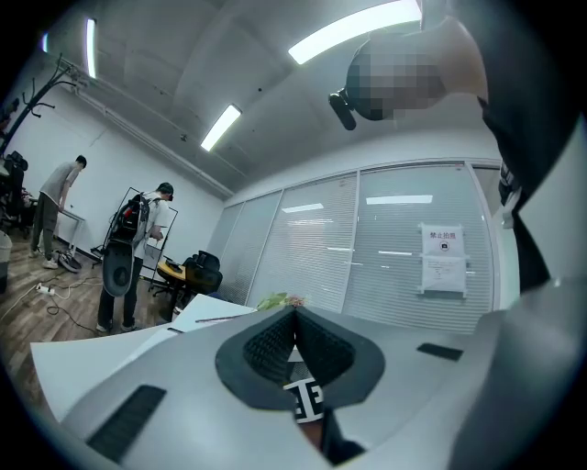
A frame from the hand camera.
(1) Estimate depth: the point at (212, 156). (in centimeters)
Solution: It's 311.4 cm away.
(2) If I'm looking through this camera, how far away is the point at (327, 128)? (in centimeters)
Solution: 219.8 cm or so.
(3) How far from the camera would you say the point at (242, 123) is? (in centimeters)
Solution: Somewhere near 249.8 cm.
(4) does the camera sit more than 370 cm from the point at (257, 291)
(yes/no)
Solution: no
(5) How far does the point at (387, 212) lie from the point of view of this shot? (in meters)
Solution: It's about 1.109 m away.
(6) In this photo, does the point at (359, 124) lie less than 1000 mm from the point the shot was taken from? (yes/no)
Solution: no
